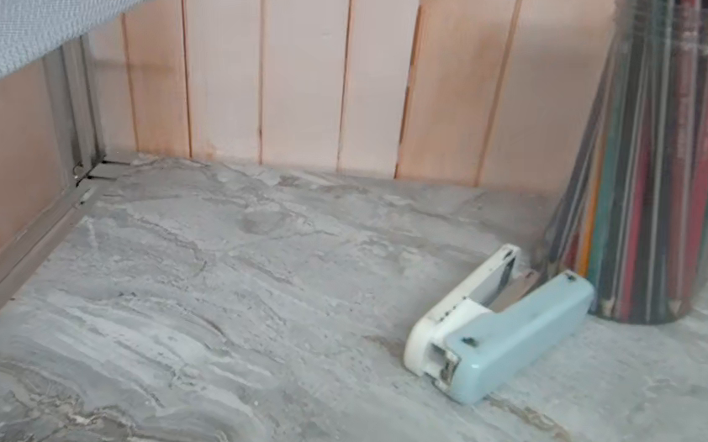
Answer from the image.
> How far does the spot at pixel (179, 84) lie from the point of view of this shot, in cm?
roughly 49.1 cm
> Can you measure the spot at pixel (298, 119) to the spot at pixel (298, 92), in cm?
roughly 2.3 cm
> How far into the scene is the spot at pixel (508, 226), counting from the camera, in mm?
roughly 414 mm
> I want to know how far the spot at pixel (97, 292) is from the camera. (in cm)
roughly 31.8 cm
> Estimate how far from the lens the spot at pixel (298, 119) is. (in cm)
roughly 49.7 cm
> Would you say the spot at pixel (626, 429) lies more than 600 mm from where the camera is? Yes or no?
no
